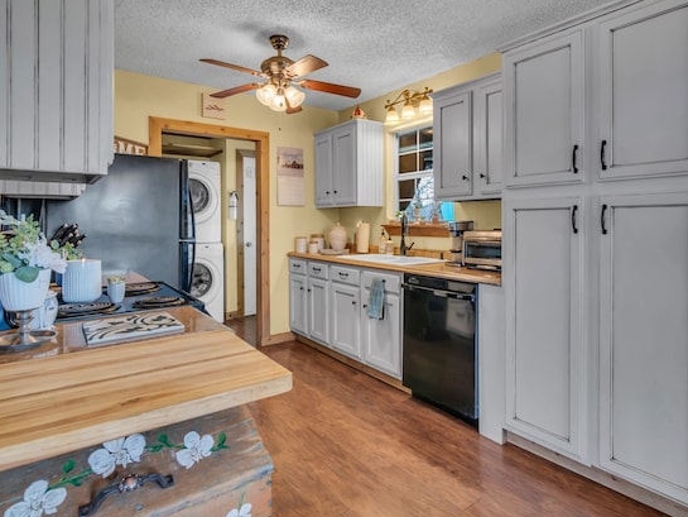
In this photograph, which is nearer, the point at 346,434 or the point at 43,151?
the point at 43,151

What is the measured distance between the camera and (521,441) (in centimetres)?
231

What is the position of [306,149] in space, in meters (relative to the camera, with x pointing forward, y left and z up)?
(4.71, 0.41, 1.20)

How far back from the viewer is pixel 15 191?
79.7 inches

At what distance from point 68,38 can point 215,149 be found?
203 inches

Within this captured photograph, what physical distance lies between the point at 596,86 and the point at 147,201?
8.91 ft

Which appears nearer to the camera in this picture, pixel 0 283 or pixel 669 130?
pixel 0 283

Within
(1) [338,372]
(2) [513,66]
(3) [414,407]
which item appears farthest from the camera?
(1) [338,372]

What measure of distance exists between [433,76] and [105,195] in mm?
2729

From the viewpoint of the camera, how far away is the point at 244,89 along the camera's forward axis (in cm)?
296

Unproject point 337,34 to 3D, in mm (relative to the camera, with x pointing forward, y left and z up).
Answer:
(2919, 40, 1538)

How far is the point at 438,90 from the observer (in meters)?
3.36

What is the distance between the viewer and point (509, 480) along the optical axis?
203 centimetres

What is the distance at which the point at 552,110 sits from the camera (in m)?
2.06

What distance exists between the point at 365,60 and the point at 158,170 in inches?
69.7

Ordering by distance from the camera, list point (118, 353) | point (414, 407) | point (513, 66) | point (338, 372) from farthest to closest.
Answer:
point (338, 372), point (414, 407), point (513, 66), point (118, 353)

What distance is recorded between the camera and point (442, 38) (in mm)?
2926

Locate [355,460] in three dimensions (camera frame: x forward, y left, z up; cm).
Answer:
(224, -6, -106)

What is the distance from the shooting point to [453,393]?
103 inches

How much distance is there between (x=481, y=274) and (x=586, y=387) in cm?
85

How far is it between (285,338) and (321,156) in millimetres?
2002

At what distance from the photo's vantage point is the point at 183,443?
0.91 metres
